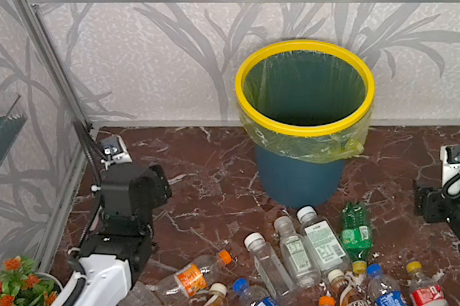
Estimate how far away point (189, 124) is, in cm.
126.5
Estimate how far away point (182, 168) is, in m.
1.149
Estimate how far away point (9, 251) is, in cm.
95.2
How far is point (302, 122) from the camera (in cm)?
83.0
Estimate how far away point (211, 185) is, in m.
1.116
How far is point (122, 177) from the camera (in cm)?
64.5
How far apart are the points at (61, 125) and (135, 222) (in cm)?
68.4
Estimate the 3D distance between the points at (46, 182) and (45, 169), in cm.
3.2
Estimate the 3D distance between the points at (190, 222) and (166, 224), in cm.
5.7
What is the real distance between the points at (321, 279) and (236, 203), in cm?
28.2
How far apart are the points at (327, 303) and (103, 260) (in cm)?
45.9
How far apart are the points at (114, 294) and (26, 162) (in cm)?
60.7
